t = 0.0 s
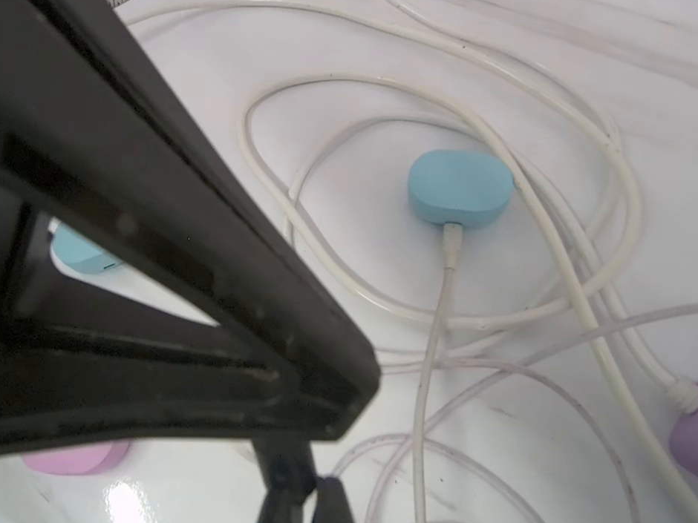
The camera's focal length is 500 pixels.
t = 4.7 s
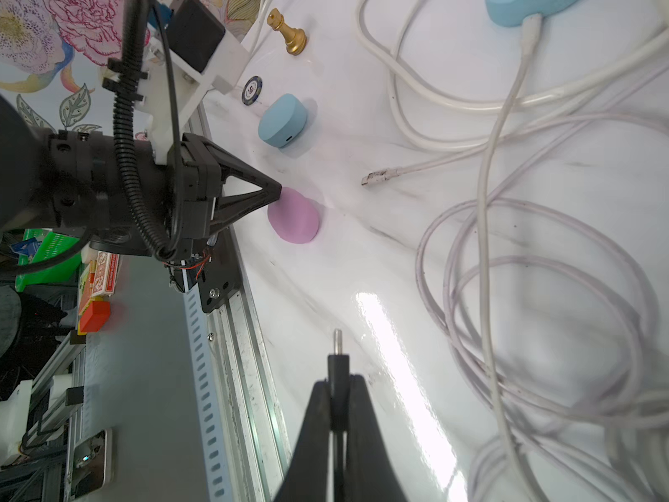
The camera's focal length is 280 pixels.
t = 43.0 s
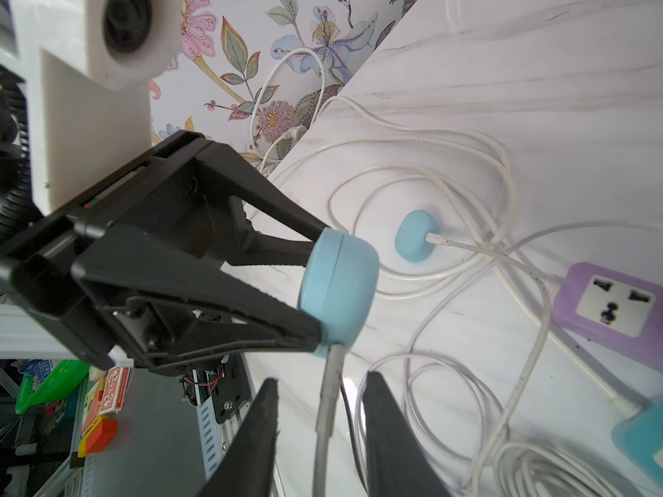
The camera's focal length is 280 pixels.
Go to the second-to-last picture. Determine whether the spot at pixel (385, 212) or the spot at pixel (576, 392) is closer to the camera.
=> The spot at pixel (576, 392)
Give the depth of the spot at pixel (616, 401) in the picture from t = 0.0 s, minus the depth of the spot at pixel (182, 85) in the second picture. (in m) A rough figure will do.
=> 0.11m
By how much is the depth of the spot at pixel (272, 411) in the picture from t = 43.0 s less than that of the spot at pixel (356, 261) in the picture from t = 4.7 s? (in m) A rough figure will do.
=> 0.16m
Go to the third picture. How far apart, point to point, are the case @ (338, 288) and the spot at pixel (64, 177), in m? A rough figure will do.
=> 0.10m
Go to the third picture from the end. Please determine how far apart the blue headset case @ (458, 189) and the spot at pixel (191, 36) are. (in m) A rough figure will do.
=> 0.27m
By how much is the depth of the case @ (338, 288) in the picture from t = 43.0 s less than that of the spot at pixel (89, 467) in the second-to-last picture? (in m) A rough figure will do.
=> 0.35m
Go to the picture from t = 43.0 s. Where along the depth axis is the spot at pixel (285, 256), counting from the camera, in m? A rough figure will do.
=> 0.15m
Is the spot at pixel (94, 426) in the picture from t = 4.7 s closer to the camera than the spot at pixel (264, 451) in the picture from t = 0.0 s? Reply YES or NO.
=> NO
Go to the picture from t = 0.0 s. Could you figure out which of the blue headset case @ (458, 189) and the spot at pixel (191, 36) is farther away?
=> The spot at pixel (191, 36)
